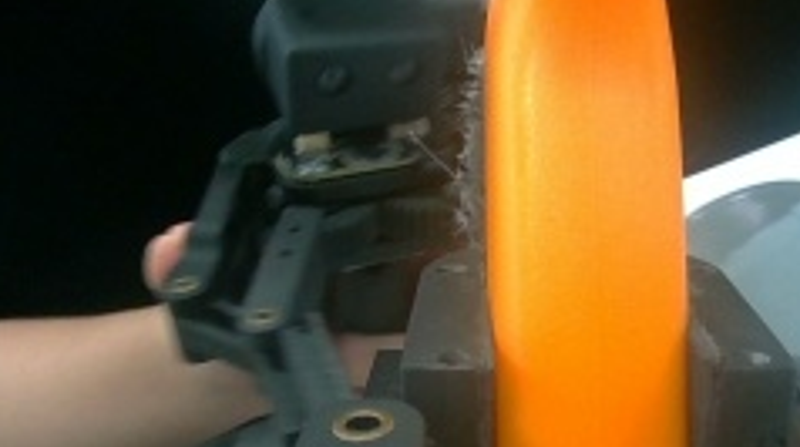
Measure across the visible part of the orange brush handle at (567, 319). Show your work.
True size ≈ 2.0 cm
Endpoints: (496, 320), (684, 318)
Size in pixels = √((684 − 496)² + (320 − 318)²) = 188 px
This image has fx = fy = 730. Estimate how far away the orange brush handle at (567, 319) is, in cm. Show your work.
Distance from the camera = focal length × true size ÷ size in pixels = 730 × 2.0 ÷ 188 = 7.8 cm
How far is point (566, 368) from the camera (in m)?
0.077
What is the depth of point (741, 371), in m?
0.076
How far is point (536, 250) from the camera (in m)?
0.076
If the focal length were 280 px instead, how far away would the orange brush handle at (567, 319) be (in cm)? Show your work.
Distance from the camera = focal length × true size ÷ size in pixels = 280 × 2.0 ÷ 188 = 3.0 cm
